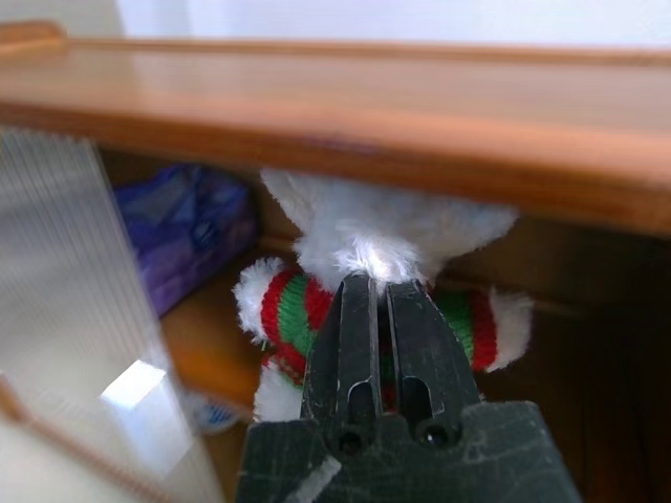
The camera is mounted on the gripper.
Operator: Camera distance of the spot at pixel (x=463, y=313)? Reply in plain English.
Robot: The estimated depth of the spot at pixel (x=463, y=313) from the camera is 13.0 centimetres.
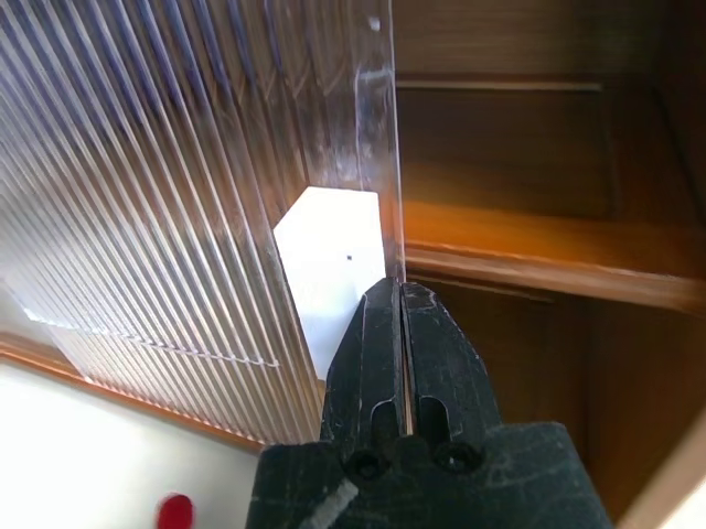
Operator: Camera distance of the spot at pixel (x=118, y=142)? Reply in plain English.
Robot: The estimated depth of the spot at pixel (x=118, y=142) from the camera is 15.3 centimetres.
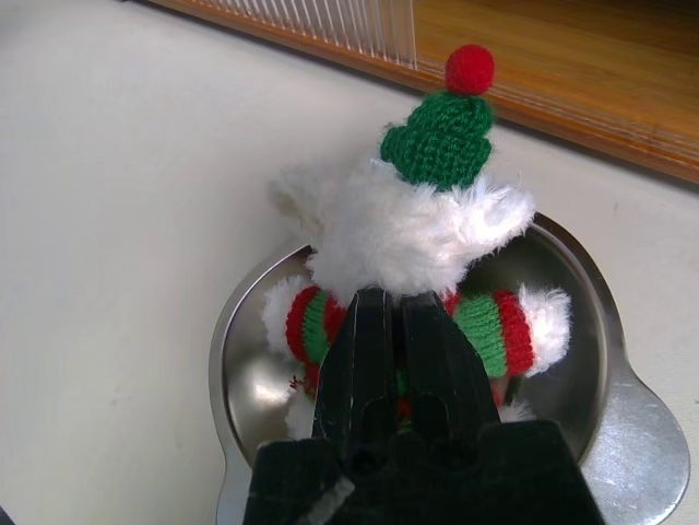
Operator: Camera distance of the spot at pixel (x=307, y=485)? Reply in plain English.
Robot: The estimated depth of the spot at pixel (x=307, y=485) from the camera is 5.8 centimetres.
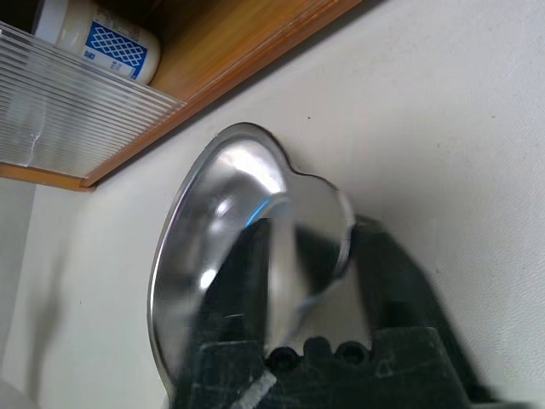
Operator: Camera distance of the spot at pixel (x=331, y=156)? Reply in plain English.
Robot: The estimated depth of the spot at pixel (x=331, y=156) from the camera is 17.9 centimetres.
